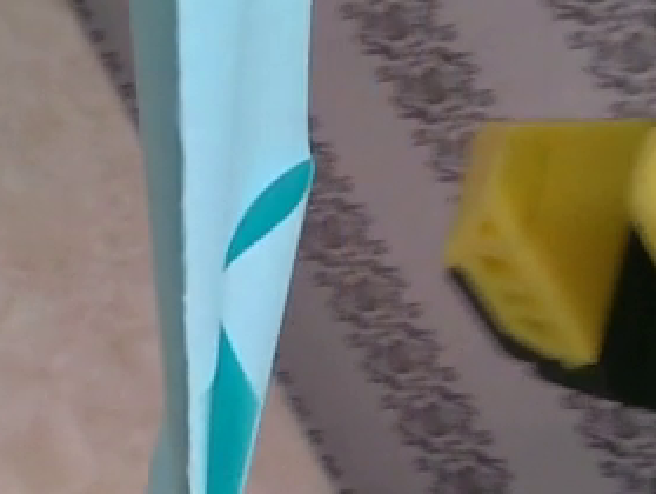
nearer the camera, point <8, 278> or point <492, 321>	point <492, 321>
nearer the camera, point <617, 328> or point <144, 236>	point <617, 328>
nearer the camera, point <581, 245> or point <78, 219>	point <581, 245>
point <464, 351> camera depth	0.776 m
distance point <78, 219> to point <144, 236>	0.072 m
